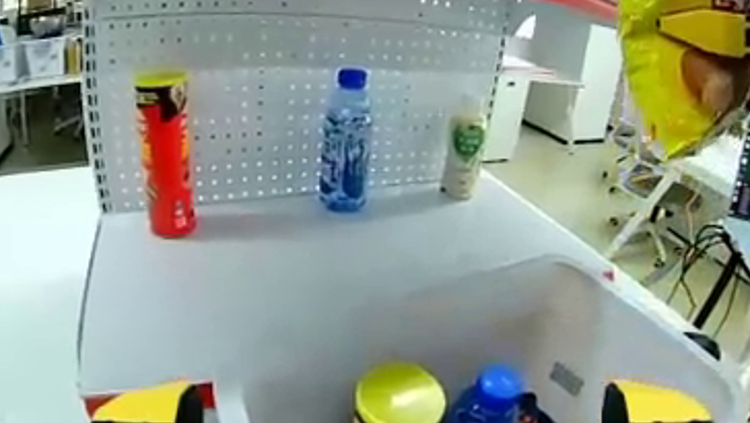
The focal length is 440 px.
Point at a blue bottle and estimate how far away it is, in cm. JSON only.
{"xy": [347, 143], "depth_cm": 60.2}
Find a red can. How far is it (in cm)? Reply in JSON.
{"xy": [163, 155], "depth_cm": 47.0}
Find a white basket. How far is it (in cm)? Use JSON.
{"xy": [577, 337], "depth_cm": 46.5}
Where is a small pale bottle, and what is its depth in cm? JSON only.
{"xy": [462, 155], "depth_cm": 71.4}
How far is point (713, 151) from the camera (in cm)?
216.1
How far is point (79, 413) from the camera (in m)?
0.384
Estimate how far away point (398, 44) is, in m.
0.677
